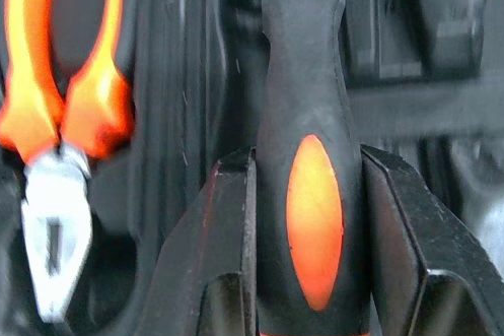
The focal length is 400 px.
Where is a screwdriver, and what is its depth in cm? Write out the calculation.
Pixel: (311, 245)
Edge pixels: (258, 134), (353, 131)
Span in pixels = sqrt((353 - 258)^2 + (134 - 131)^2) = 95 px
True span ≈ 1.9 cm
Depth = focal length * true span / span in pixels = 400 * 1.9 / 95 = 8.0 cm
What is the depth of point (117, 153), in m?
0.119
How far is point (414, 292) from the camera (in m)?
0.059
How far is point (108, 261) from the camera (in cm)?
11.2
